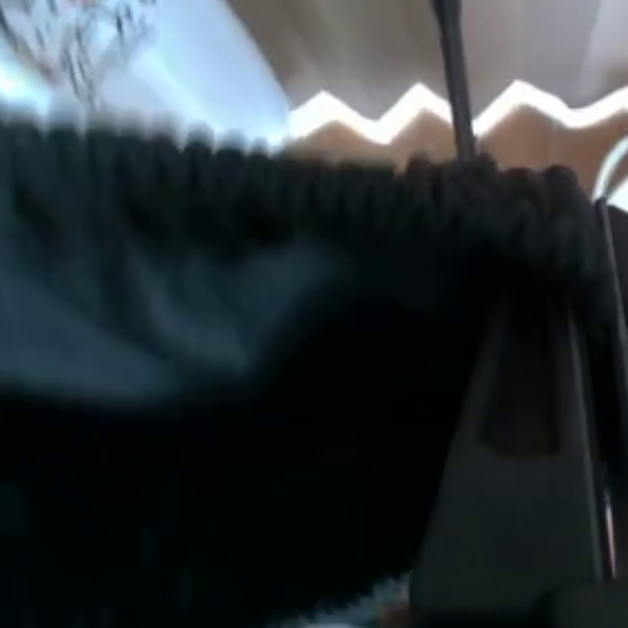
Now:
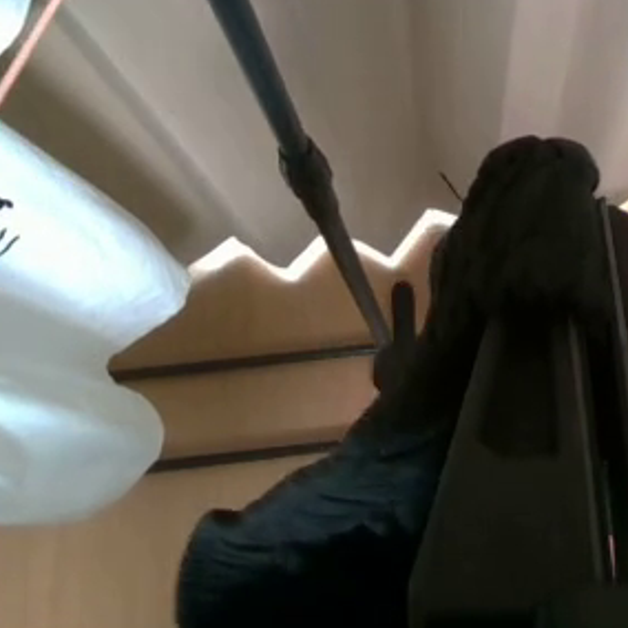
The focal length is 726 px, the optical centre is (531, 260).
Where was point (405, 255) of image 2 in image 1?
[492, 126]
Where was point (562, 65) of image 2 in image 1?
out of view
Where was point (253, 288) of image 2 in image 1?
[343, 142]
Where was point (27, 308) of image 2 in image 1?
[155, 105]
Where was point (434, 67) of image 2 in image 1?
out of view
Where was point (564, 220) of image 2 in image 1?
on the gripper
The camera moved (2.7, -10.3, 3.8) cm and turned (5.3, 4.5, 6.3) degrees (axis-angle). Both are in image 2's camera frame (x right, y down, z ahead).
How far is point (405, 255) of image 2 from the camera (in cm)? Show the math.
In image 1: (492, 126)
Lens distortion: small
With the camera's turn undone = (492, 126) rotated by (-5.3, -4.5, -6.3) degrees = (425, 202)
Parallax in y = 202 − 255 = -53 px
Pixels from centre = 202 − 260 = -58 px
Depth = (focal length × move down − pixels from centre × move ahead) / parallax = (726 × (-10.3) − (-58) × 3.8) / (-53) = (-7477.8 − (-220.4)) / (-53) = -7257.4 / (-53) = 136.9 cm
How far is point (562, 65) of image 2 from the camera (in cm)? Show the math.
In image 1: out of view, so can't triangulate
Depth by eye ≈ 92.5 cm
